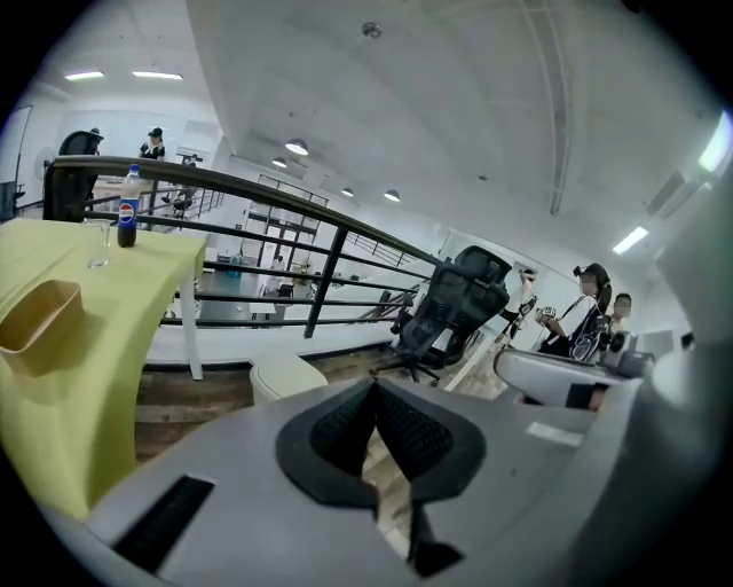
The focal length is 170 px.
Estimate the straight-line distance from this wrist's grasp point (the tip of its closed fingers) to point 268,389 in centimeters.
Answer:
61.0

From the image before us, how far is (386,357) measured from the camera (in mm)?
1605

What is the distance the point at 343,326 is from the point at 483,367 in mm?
2163

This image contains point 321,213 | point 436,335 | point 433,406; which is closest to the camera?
point 433,406

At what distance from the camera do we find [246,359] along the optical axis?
881 mm

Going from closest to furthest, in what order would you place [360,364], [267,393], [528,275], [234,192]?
[267,393] → [234,192] → [360,364] → [528,275]

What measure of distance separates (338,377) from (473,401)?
4.169ft

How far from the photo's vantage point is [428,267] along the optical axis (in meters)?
3.862

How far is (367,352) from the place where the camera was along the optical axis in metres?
1.558

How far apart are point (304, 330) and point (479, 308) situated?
128.9cm

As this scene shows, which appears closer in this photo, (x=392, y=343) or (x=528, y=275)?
(x=392, y=343)

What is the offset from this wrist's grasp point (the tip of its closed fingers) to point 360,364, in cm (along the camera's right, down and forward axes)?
(-7.9, 54.7, 127.1)

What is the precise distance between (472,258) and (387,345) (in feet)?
3.612

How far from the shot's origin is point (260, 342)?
1036 mm

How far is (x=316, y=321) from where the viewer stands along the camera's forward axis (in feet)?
4.088

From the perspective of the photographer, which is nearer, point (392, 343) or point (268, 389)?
point (268, 389)

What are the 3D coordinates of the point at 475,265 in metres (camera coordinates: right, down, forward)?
(0.619, -0.155, 0.903)

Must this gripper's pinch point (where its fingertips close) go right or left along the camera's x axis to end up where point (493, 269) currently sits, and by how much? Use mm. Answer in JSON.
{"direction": "right", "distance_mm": 685}

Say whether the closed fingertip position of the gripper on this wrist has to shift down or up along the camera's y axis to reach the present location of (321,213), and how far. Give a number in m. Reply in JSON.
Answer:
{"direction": "up", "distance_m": 0.472}

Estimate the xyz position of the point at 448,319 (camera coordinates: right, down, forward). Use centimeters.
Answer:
(53.1, 18.1, 108.8)

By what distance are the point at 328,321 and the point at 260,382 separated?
0.811 metres

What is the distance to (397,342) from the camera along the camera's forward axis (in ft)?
5.844

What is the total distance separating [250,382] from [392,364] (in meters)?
1.054

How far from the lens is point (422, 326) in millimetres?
1158

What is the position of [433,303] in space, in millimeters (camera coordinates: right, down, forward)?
(422, 72, 1087)

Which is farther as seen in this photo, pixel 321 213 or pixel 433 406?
pixel 321 213

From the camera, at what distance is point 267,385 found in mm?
517
